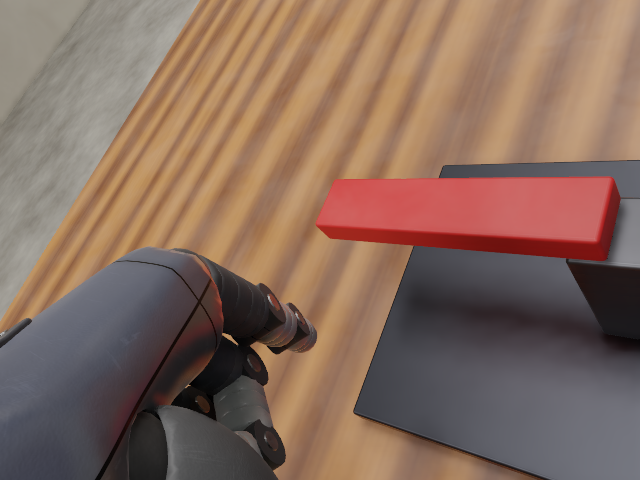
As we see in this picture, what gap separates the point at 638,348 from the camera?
0.261 meters

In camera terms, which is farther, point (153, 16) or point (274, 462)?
point (153, 16)

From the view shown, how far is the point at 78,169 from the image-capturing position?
2904 mm

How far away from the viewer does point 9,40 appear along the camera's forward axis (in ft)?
13.901

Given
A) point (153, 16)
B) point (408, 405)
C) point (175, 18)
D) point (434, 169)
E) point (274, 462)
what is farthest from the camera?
point (153, 16)

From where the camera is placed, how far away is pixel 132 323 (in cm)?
10.4

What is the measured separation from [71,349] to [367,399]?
0.257 meters

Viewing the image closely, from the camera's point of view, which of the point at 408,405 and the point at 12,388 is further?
the point at 408,405

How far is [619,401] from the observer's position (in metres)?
0.254

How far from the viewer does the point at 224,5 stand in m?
0.808

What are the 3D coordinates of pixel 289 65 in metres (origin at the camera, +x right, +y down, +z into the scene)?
(-0.033, -0.191, 0.610)

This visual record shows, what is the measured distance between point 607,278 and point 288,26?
21.08 inches

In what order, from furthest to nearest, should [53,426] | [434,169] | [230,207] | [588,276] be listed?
1. [230,207]
2. [434,169]
3. [588,276]
4. [53,426]

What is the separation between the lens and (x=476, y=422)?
285mm

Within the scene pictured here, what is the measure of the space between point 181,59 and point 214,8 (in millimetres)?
99

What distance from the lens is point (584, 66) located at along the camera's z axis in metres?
0.379

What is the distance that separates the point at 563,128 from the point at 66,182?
295.1 cm

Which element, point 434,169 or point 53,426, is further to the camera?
point 434,169

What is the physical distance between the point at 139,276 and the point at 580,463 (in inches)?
8.78

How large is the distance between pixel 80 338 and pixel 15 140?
4.314m

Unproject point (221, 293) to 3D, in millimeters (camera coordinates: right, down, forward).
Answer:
(-27, 14, 151)

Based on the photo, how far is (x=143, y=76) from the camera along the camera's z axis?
3065 mm

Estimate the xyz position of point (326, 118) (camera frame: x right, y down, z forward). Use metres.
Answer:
(0.006, -0.113, 0.519)
